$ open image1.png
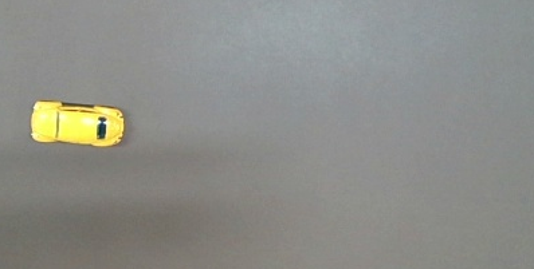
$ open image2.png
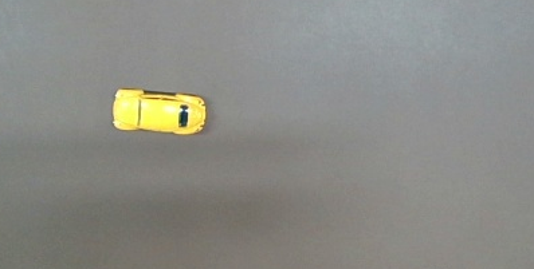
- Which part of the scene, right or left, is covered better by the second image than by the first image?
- Left.
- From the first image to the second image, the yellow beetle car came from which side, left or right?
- Left.
